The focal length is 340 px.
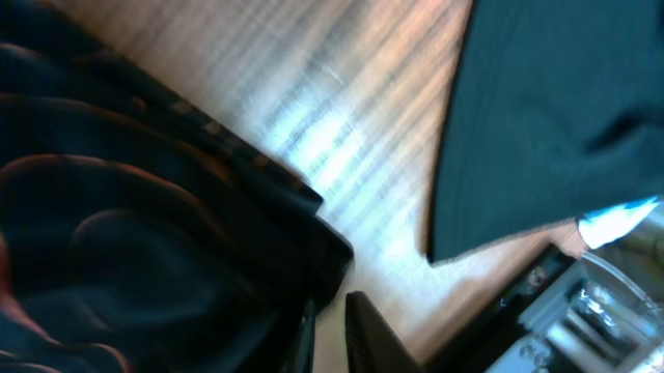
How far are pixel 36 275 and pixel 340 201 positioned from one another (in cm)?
8.7

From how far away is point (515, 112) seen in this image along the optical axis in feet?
0.422

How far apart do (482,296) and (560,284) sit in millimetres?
46

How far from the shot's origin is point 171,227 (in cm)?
9.3

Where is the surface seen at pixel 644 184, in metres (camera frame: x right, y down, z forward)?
(0.163, 0.000, 0.172)

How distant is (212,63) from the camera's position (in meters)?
0.080

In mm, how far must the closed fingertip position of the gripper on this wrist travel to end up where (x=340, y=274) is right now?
42

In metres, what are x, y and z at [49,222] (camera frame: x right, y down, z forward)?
(-0.067, 0.009, 0.080)

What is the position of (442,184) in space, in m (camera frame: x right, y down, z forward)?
(0.045, 0.000, 0.133)

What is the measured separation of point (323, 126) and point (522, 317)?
0.594 feet

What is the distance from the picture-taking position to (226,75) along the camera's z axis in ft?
0.270

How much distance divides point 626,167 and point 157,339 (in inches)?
8.63

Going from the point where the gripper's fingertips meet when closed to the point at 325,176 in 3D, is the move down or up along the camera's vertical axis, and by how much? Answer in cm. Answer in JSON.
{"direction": "up", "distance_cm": 3.8}

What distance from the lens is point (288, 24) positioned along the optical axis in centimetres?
8.3

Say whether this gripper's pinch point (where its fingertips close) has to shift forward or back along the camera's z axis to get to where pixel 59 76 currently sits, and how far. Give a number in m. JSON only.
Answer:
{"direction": "back", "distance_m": 0.026}

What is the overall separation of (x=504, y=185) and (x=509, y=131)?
27mm

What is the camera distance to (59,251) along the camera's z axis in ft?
0.274

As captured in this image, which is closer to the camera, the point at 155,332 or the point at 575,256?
the point at 155,332

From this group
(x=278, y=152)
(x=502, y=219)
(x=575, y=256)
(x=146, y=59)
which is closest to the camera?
(x=146, y=59)

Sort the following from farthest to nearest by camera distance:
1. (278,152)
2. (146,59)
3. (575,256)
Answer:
(575,256), (278,152), (146,59)

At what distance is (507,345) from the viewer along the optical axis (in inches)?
7.79

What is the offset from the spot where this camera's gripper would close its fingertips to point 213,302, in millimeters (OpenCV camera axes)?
(-38, 4, 16)

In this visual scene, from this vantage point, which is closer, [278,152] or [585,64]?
[278,152]

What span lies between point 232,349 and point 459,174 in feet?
0.355

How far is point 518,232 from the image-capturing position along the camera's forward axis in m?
0.167

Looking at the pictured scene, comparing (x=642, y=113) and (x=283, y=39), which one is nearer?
(x=283, y=39)

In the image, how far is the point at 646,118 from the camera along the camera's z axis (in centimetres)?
16.1
